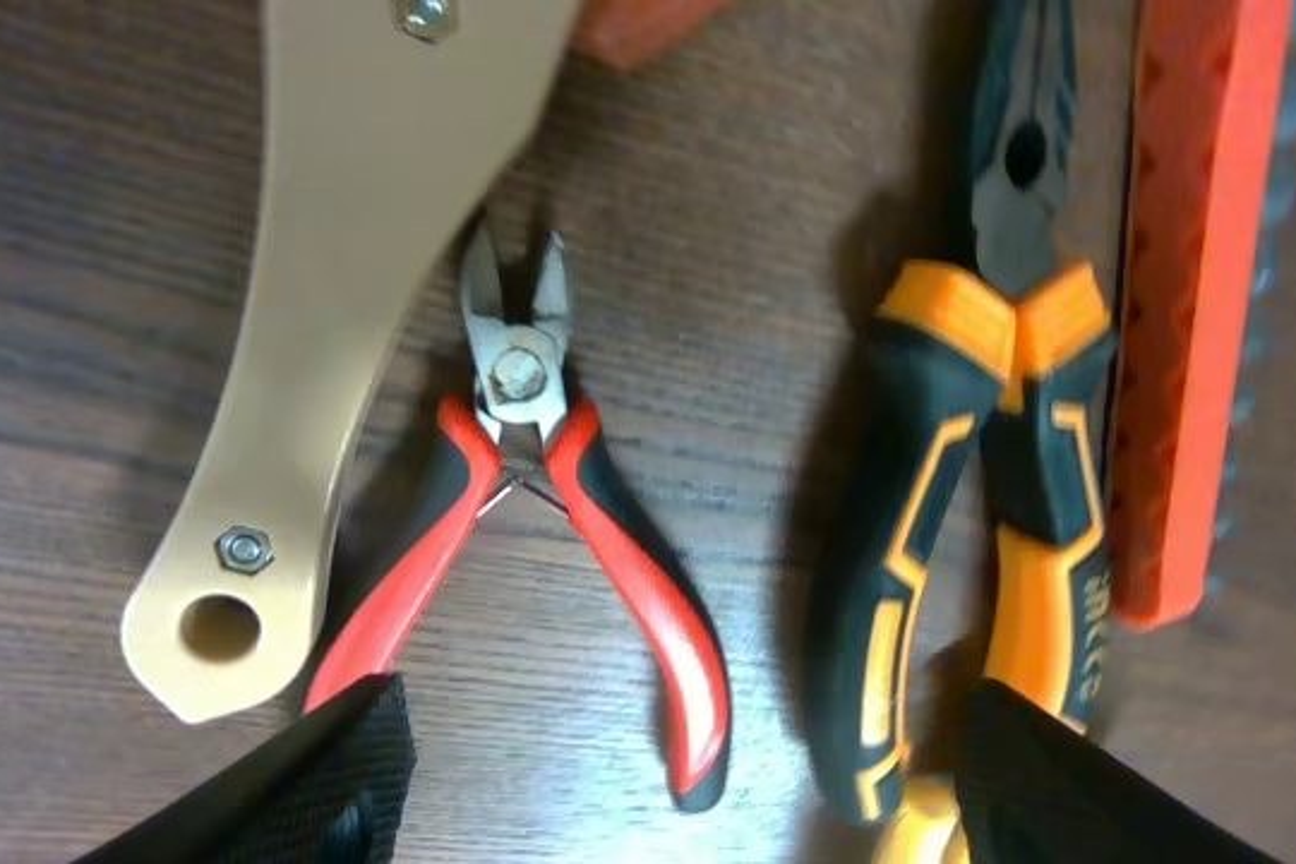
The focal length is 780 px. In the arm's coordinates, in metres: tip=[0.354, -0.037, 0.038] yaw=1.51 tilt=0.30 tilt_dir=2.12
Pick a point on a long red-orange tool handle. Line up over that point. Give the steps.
Long red-orange tool handle: at (634, 553)
Spot straight below the gripper: (618, 585)
Gap right in the picture: about 0.003 m
Gap up in the picture: about 0.005 m
Picture right, in the arm's axes = (cos(yaw), sin(yaw)) = (cos(1.51), sin(1.51)) = (0.061, 0.998)
Picture up, in the arm's axes = (-sin(yaw), cos(yaw)) = (-0.998, 0.061)
Move = gap right * picture right + gap up * picture up = 0.003 * (0.061, 0.998) + 0.005 * (-0.998, 0.061) = (-0.005, 0.003) m
Target = tip + move = (0.354, -0.037) + (-0.005, 0.003) = (0.349, -0.034) m
Distance to move = sqrt((-0.005)^2 + 0.003^2) = 0.006 m
Lined up before the move (within 0.02 m)? 0.006 < 0.02, so yes
